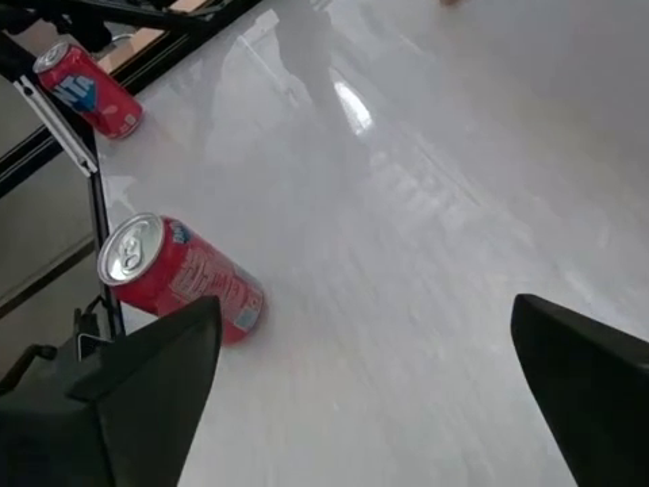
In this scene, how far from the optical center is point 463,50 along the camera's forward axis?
0.425 meters

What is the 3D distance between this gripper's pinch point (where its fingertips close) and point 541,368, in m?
0.039

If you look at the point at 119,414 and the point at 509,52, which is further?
the point at 509,52

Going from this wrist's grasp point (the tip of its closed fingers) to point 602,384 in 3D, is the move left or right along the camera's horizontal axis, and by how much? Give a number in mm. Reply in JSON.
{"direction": "right", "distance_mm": 38}

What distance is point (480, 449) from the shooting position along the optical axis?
0.263 m

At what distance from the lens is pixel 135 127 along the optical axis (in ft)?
2.033

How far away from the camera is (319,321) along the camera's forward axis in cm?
35.1

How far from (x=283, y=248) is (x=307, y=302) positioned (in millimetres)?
63

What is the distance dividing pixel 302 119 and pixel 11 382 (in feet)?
6.014

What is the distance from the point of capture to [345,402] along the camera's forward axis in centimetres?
31.2

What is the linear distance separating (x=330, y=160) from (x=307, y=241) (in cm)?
8.9

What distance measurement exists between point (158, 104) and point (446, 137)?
431mm

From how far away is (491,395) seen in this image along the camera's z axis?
0.275 m

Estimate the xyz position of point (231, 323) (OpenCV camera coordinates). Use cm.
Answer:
(-7.1, 6.2, 34.3)

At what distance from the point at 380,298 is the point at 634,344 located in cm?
26.1

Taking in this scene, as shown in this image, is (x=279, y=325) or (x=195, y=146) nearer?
(x=279, y=325)

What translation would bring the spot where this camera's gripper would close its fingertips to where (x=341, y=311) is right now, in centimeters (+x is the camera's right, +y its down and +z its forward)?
(0.2, 3.5, 23.8)

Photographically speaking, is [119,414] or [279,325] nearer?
[119,414]

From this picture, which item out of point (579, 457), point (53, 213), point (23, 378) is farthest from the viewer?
point (53, 213)

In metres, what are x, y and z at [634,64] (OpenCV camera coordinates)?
(0.245, -0.141, 0.341)

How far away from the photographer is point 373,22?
50.6 centimetres

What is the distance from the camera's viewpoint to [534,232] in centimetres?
31.2

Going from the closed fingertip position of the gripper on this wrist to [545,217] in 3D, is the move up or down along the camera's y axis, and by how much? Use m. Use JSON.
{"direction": "up", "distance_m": 0.037}

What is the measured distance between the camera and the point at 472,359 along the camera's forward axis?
29.0 cm

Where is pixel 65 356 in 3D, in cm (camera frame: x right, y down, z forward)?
(-21.9, 9.6, 37.5)

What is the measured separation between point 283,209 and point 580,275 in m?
0.256

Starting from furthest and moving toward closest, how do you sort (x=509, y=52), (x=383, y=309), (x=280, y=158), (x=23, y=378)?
(x=23, y=378), (x=280, y=158), (x=509, y=52), (x=383, y=309)
